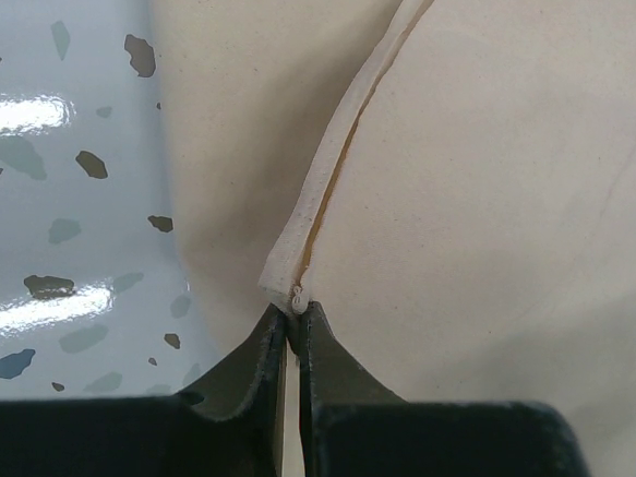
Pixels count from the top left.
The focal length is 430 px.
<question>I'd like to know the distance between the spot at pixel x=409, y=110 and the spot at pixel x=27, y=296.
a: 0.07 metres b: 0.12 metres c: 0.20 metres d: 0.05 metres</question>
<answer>c</answer>
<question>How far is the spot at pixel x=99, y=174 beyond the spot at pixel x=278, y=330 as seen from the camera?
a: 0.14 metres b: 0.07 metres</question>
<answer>b</answer>
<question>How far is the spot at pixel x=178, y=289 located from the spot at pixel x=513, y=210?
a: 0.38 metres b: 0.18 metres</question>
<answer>b</answer>
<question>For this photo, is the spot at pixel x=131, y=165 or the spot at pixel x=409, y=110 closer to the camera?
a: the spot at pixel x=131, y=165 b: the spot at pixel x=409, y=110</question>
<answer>a</answer>
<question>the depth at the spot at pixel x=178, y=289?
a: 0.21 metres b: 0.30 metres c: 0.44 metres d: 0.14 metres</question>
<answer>a</answer>
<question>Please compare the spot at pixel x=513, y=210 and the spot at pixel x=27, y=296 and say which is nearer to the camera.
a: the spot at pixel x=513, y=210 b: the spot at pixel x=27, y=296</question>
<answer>b</answer>
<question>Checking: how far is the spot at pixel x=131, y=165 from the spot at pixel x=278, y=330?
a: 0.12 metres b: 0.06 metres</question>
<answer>a</answer>
